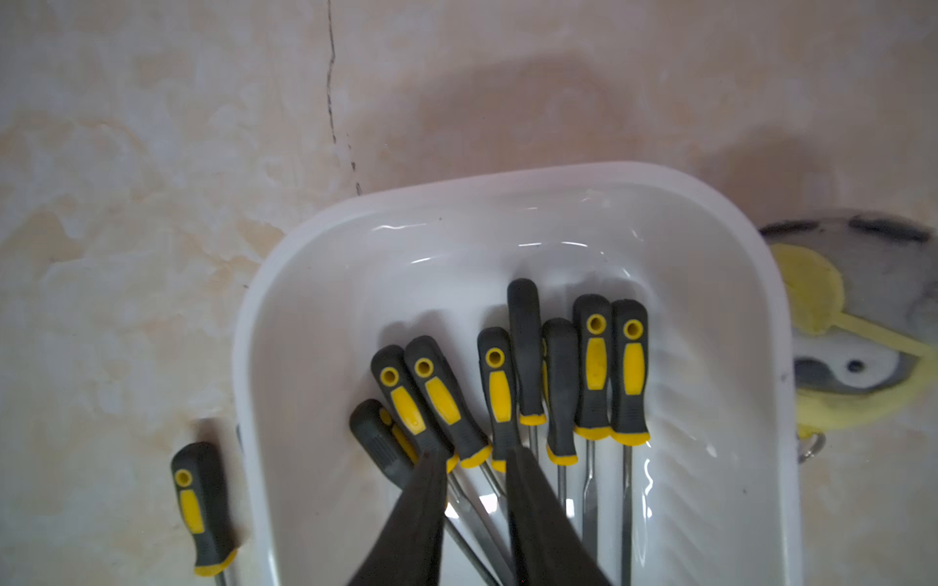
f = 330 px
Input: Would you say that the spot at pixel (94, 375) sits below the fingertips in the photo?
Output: no
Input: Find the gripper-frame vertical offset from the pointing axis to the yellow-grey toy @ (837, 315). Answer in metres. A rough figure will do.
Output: up: 0.03 m
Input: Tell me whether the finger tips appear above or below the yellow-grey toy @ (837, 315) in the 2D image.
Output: below
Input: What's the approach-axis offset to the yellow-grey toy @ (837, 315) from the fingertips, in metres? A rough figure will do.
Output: 0.03 m
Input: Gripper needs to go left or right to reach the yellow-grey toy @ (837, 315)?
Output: right
